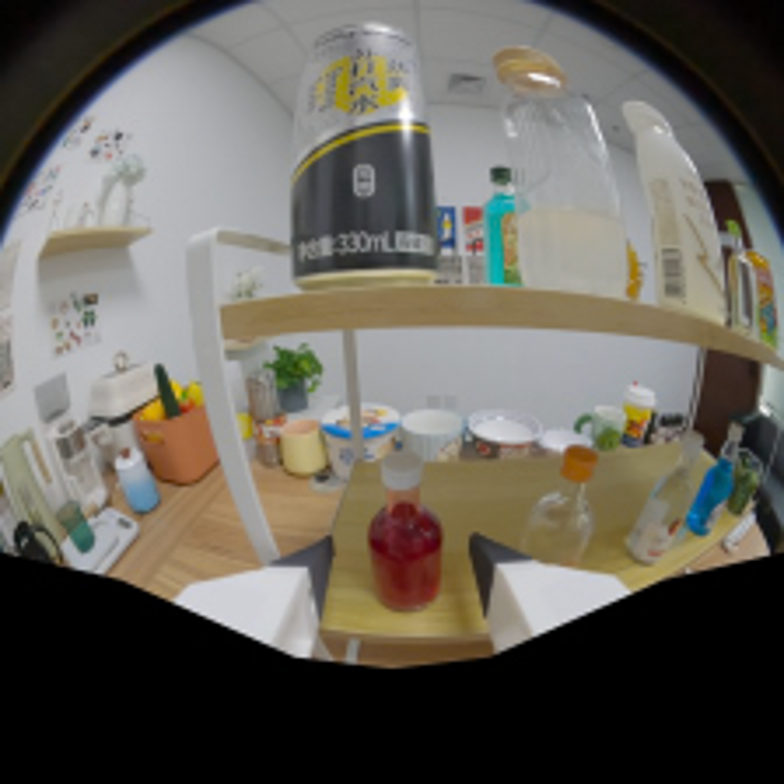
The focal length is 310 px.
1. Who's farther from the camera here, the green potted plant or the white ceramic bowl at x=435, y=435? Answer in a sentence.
That would be the green potted plant.
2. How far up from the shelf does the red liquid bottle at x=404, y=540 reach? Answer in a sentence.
I'd say 103 millimetres.
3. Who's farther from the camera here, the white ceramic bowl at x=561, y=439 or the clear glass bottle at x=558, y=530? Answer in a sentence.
The white ceramic bowl sits farther back.
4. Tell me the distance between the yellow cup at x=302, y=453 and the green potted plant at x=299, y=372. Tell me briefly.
Close to 802 millimetres.
